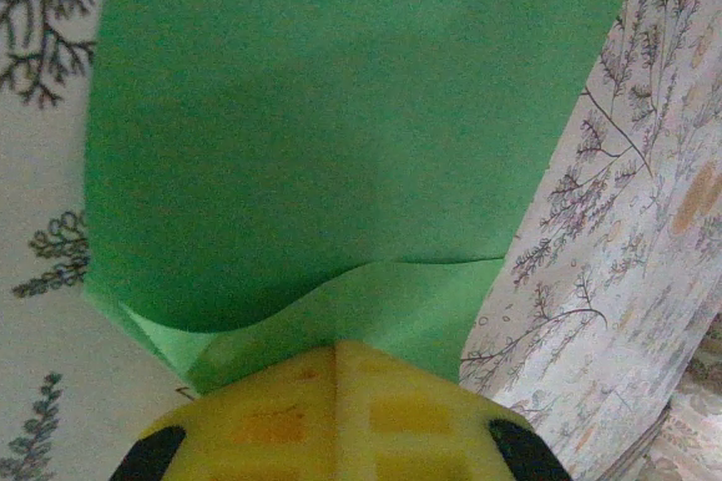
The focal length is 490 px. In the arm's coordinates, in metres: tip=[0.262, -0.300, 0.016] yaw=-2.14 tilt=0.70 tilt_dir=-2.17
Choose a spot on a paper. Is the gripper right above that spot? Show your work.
Paper: pixel (348, 101)
Going straight down, the gripper lands at: (333, 364)
Offset right in the image: about 0.002 m
Offset up in the image: about 0.052 m
Image right, in the arm's axes = (cos(yaw), sin(yaw)) = (cos(-2.14), sin(-2.14)) = (-0.539, -0.842)
Image up, in the arm's axes = (-sin(yaw), cos(yaw)) = (0.842, -0.539)
Move = offset right * image right + offset up * image up = 0.002 * (-0.539, -0.842) + 0.052 * (0.842, -0.539) = (0.043, -0.030) m
Target = tip + move = (0.262, -0.300) + (0.043, -0.030) = (0.305, -0.330) m
Distance to move = sqrt(0.043^2 + (-0.030)^2) = 0.052 m
Lined up (within 0.02 m)? 0.052 >= 0.02, so no
